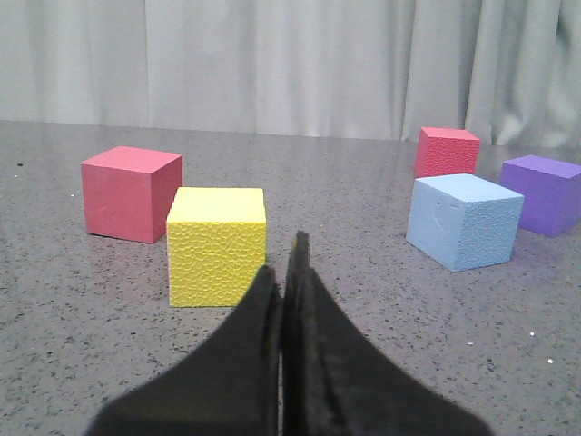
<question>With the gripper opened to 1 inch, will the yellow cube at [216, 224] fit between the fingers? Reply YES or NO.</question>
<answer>NO</answer>
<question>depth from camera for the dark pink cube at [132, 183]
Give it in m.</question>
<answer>0.351</answer>
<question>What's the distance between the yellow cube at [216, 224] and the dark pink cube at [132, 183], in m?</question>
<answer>0.118</answer>
